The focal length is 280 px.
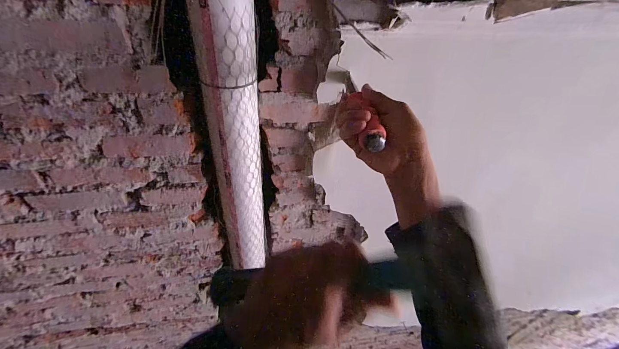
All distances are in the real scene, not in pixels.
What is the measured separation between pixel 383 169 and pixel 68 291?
0.89 metres

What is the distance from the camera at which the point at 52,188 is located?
529mm

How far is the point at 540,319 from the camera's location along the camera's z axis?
160.3cm

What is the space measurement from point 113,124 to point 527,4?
23.91 inches

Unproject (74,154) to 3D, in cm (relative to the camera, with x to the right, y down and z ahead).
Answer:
(-40.3, -3.5, 48.4)

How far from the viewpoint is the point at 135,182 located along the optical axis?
542 mm

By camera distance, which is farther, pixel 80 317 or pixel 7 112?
pixel 80 317

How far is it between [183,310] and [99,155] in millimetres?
587

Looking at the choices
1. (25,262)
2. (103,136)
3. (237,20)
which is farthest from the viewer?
(25,262)

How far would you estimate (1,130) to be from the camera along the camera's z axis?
441mm

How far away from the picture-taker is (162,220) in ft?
1.99

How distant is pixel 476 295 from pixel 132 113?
2.43m

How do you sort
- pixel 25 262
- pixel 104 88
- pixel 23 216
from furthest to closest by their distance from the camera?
pixel 25 262
pixel 23 216
pixel 104 88

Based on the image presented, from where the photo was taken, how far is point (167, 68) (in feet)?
1.40

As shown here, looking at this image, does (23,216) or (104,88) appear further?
(23,216)

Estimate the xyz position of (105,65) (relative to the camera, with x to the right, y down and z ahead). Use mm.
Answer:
(-291, -155, 404)

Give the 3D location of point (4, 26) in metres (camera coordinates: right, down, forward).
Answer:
(-0.384, -0.186, 0.356)

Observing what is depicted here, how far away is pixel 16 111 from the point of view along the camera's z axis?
1.397 feet

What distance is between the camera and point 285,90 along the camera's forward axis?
1.573 ft

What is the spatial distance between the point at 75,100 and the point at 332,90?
1.292 ft

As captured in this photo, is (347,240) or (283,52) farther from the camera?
(347,240)

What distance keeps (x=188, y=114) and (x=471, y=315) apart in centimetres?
240.1

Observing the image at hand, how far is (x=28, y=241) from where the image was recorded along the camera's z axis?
0.60 meters
